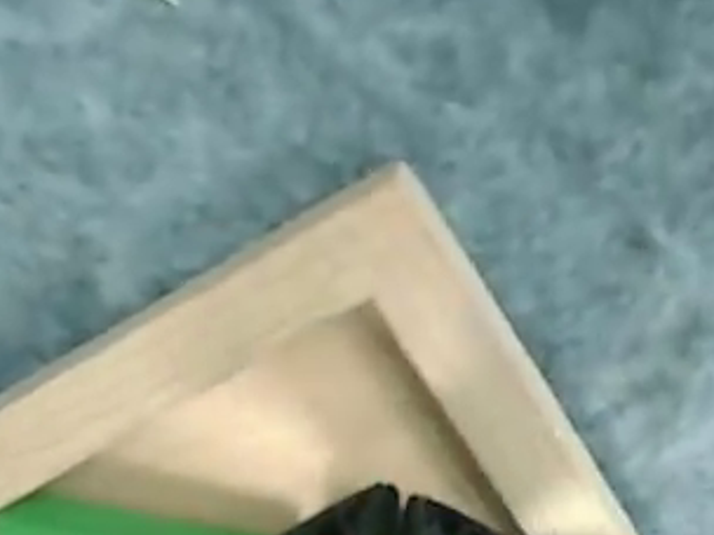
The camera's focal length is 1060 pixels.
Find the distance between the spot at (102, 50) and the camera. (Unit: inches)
4.5 inches
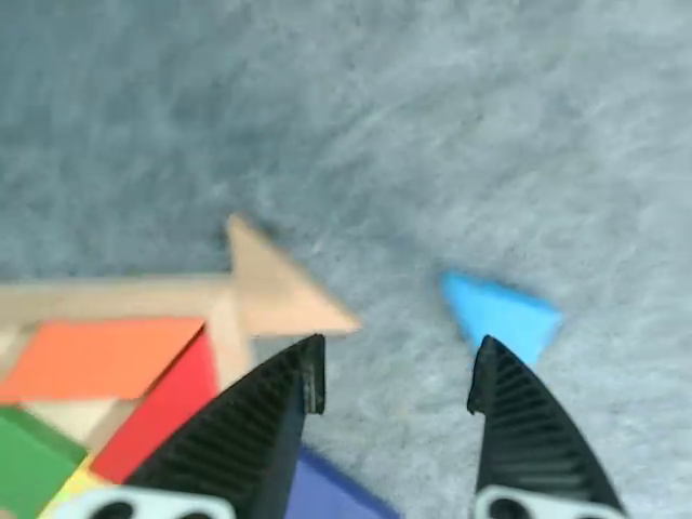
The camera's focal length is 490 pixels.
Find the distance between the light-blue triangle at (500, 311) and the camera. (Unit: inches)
5.4 inches
